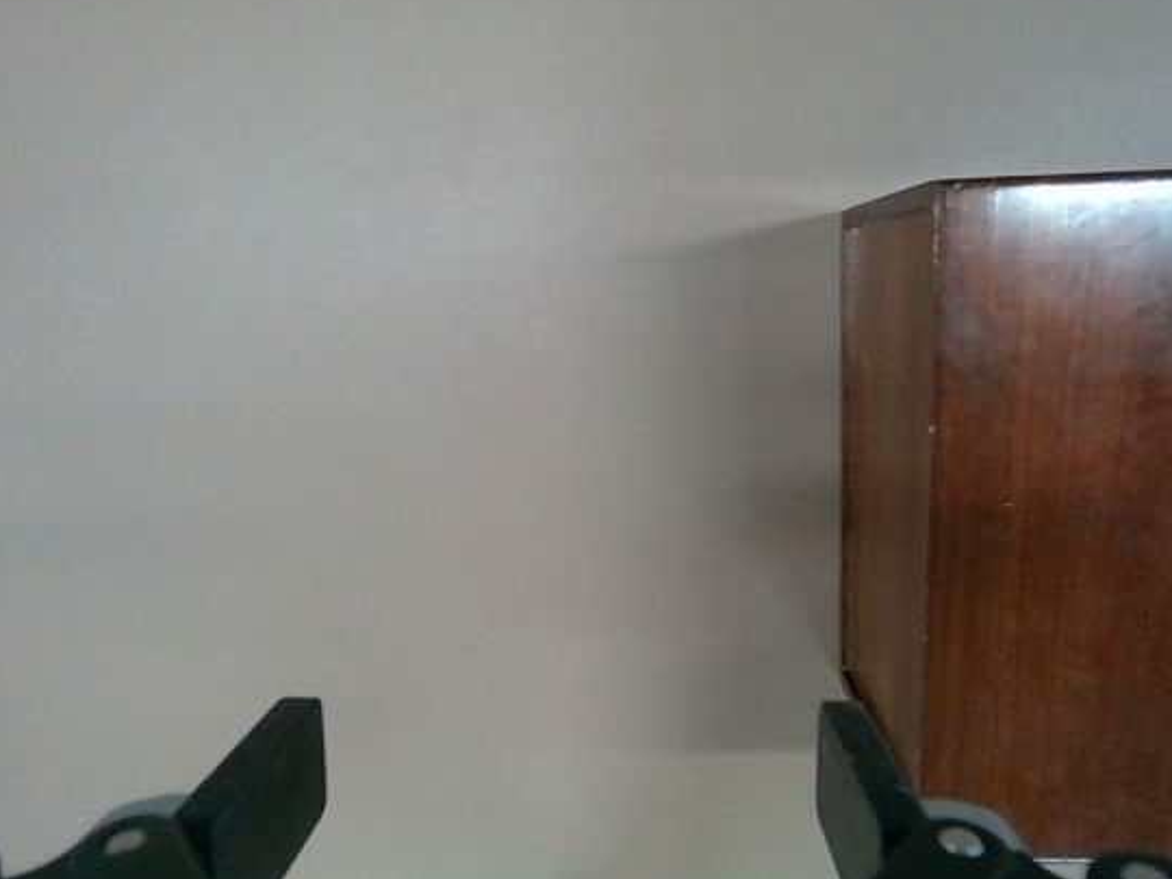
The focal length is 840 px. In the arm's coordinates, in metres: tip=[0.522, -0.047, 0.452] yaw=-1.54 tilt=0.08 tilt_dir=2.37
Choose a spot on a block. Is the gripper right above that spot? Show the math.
Block: at (1077, 352)
Going straight down, the gripper lands at: (646, 422)
Error right in the picture ≈ 0.206 m
Error up in the picture ≈ 0.061 m
Picture right, in the arm's axes = (cos(yaw), sin(yaw)) = (cos(-1.54), sin(-1.54)) = (0.031, -1.000)
Picture up, in the arm's axes = (-sin(yaw), cos(yaw)) = (1.000, 0.031)
Move = error right * picture right + error up * picture up = 0.206 * (0.031, -1.000) + 0.061 * (1.000, 0.031) = (0.067, -0.204) m
Target = tip + move = (0.522, -0.047) + (0.067, -0.204) = (0.589, -0.251) m
Distance to move = sqrt(0.067^2 + (-0.204)^2) = 0.215 m
Lined up (within 0.02 m)? 0.215 >= 0.02, so no
